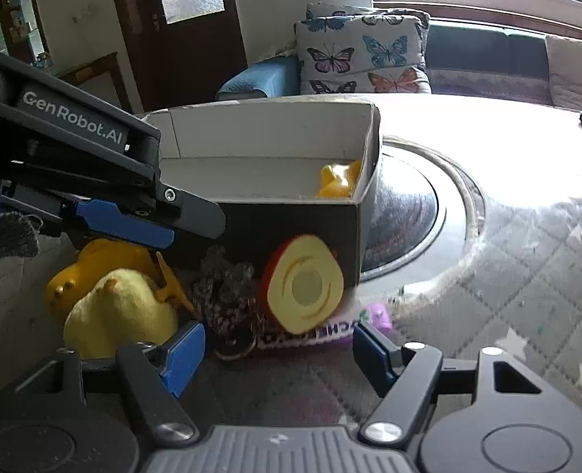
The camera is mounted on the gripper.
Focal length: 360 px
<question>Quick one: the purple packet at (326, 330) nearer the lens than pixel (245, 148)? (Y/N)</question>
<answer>Y.</answer>
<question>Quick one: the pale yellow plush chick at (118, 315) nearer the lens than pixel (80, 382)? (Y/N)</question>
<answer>N.</answer>
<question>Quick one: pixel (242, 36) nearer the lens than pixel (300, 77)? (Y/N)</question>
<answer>N.</answer>
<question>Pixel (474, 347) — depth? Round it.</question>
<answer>Approx. 19 cm.</answer>
